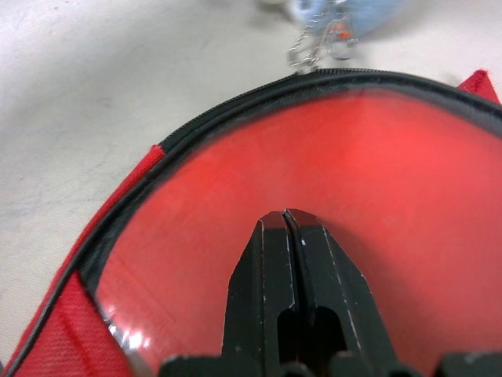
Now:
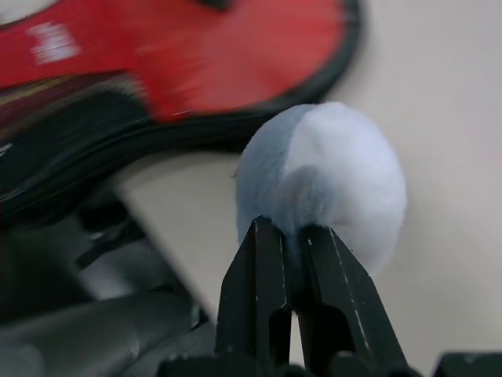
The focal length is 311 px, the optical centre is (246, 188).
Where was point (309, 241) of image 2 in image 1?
on the gripper
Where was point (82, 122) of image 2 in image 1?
out of view
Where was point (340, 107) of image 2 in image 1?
out of view
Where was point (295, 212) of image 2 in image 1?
moved
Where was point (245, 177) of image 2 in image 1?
moved
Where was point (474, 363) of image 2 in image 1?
on the gripper
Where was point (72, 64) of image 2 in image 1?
out of view
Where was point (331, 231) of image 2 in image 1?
on the gripper
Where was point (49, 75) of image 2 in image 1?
out of view
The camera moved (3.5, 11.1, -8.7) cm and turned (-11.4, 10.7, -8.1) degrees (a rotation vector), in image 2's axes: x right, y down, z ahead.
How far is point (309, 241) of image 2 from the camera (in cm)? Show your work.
Same point in image 1: it moves with the camera, so can't triangulate
Depth ≈ 7.5 cm
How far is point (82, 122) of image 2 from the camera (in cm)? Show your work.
Same point in image 1: out of view, so can't triangulate
Depth ≈ 18.0 cm
